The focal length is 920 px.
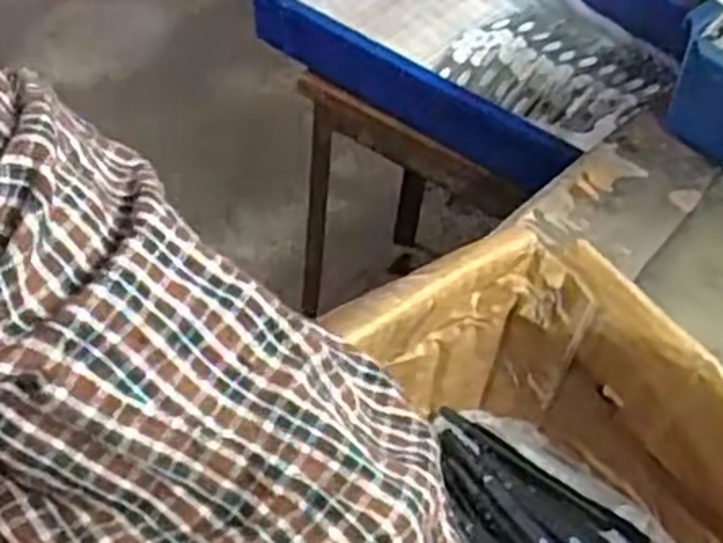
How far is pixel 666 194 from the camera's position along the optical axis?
0.598m

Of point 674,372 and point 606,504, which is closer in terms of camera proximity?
point 674,372

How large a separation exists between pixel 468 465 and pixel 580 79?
2.031 feet

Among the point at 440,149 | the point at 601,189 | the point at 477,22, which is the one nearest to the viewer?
the point at 601,189

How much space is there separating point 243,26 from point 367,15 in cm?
80.9

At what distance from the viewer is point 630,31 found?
1025 millimetres

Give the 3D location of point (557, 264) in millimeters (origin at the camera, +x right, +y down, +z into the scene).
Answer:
(75, -3, 354)

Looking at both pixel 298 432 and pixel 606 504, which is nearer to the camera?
pixel 298 432

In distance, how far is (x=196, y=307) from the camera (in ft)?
0.724

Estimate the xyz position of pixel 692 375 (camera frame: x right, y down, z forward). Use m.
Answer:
(0.116, 0.036, 0.327)

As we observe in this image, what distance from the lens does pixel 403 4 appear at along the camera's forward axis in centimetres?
101.7

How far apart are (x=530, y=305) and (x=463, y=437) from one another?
72 millimetres

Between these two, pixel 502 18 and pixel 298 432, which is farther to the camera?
pixel 502 18

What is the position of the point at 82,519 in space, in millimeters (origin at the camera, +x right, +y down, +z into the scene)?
(-68, 60, 223)

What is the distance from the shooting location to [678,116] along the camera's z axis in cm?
61.8

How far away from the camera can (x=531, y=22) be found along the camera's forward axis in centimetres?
99.6

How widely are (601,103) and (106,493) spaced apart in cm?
76.8

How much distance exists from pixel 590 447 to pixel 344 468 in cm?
20.4

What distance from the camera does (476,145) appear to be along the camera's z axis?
86.7 cm

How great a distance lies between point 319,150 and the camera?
3.322ft

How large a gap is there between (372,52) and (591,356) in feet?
1.835

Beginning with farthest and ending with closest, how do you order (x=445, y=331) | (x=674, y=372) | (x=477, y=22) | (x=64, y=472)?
(x=477, y=22), (x=445, y=331), (x=674, y=372), (x=64, y=472)

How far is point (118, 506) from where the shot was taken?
8.67 inches
